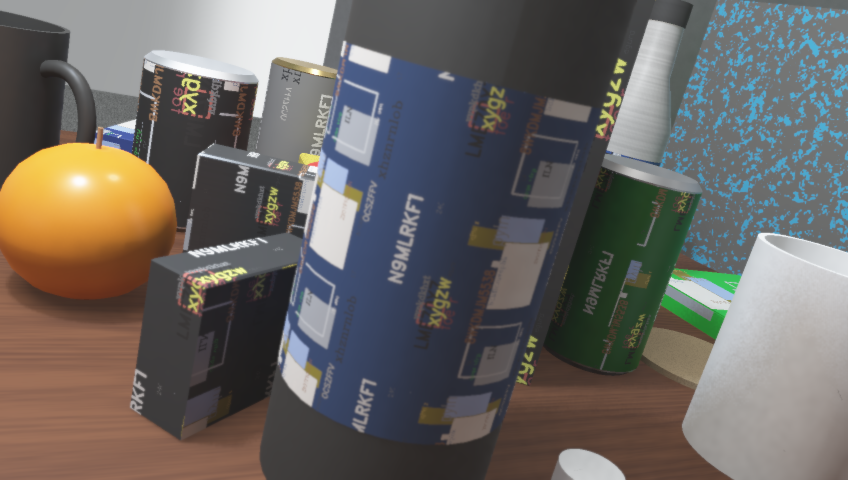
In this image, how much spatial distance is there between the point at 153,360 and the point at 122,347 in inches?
2.45

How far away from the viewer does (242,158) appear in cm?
33.0

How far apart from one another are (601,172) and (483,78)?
22.0 cm

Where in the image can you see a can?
(295,109)

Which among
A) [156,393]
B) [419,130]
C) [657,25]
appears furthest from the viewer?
[657,25]

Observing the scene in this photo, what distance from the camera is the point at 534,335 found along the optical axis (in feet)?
1.199

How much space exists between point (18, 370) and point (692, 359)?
1.281 ft

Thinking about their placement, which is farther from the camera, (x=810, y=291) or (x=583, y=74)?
(x=810, y=291)

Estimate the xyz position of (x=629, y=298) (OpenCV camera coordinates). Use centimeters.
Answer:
(11.7, 3.3, 39.4)

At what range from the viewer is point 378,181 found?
0.203m

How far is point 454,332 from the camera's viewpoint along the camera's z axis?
0.695 ft

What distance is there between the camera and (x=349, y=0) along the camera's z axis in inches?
220.08

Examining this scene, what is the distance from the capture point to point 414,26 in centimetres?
19.1

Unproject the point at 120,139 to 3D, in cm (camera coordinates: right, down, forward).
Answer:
(-24.4, -8.1, 55.5)

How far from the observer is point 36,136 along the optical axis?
42.0 centimetres

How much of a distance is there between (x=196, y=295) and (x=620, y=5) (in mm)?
168

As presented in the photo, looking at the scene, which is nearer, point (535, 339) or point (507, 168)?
point (507, 168)

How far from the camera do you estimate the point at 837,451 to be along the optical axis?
31.7 cm
